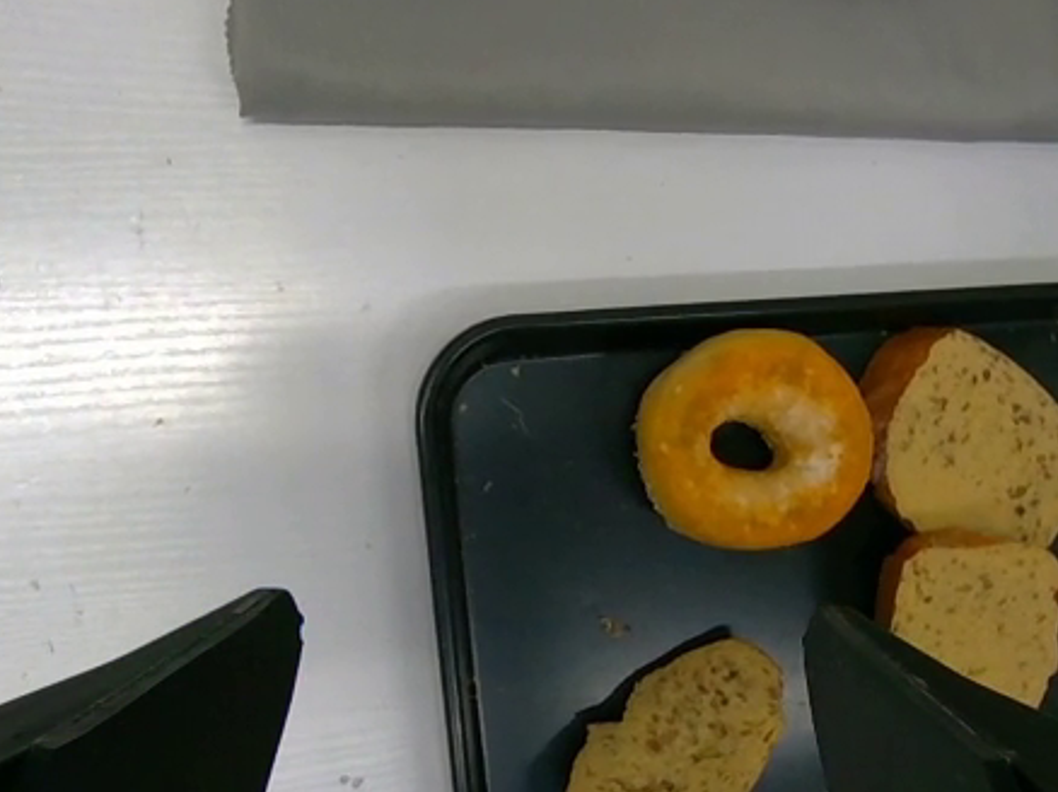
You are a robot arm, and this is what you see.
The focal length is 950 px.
Operator: Toward the black tray at (566, 587): must the donut shift left or right in the frame?
Robot: Left.
Operator: Image question: is the bread slice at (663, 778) up or down from the donut?
Robot: Down.
Operator: Looking at the frame, which way is the donut from the black tray at (566, 587), up or down?
Robot: Up.
Operator: Based on the photo, is the donut narrow enough to grip with fingers that open to 2 inches?
Robot: No.
